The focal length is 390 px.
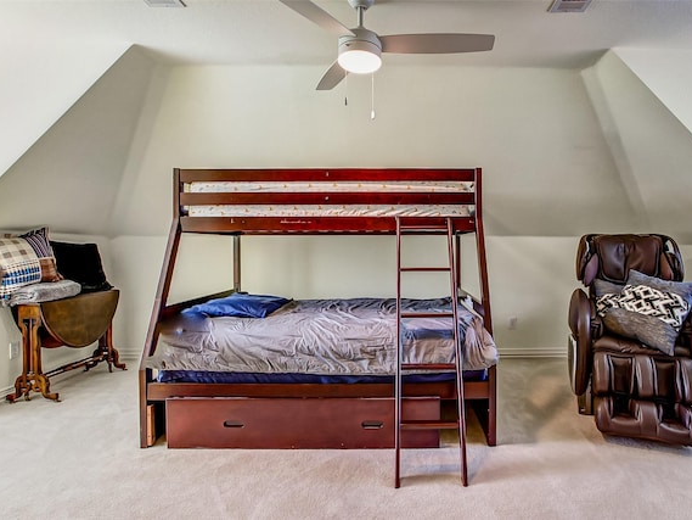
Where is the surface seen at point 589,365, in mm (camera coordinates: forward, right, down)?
(2505, 1600, 696)

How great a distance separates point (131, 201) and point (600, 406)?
13.7ft

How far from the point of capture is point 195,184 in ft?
8.35

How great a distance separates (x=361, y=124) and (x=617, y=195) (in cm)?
250

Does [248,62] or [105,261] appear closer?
[248,62]

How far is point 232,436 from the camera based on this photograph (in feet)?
7.63

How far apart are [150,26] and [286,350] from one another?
218 centimetres

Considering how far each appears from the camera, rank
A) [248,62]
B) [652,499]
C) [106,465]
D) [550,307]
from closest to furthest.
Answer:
1. [652,499]
2. [106,465]
3. [248,62]
4. [550,307]

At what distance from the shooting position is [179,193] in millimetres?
2526

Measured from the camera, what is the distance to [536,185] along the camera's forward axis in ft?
11.6

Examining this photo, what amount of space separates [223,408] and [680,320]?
284 cm

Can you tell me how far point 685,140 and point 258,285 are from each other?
382 centimetres

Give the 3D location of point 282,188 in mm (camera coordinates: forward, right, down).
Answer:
(2553, -412, -469)

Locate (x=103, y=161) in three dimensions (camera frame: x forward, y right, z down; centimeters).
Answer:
(336, -205, -84)

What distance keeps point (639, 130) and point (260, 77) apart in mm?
2973

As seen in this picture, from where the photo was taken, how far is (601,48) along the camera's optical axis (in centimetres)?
257

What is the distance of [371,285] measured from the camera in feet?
13.3

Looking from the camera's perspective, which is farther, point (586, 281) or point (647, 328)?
point (586, 281)

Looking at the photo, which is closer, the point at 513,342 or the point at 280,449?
the point at 280,449

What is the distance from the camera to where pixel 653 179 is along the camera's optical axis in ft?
10.7

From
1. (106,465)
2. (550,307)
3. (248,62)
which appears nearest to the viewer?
(106,465)

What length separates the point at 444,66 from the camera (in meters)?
2.87

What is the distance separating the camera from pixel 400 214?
2489mm
